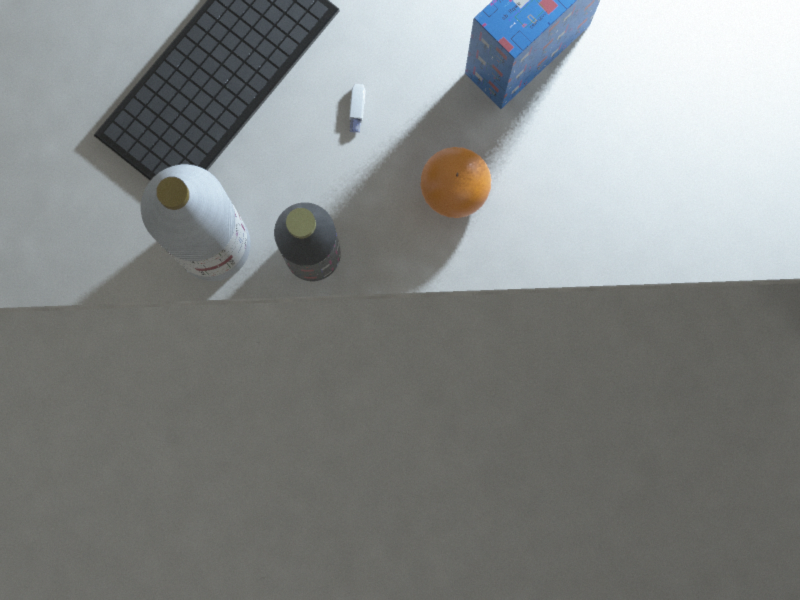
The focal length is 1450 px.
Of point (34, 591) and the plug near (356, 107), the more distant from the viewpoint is point (34, 591).
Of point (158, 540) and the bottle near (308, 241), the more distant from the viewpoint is point (158, 540).
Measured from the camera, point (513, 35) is 1.5 m away.
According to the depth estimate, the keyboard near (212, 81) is 1.7 m from the camera.
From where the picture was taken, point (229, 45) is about 1.7 m away.
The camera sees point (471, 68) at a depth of 1.7 m.
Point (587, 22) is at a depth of 1.7 m.
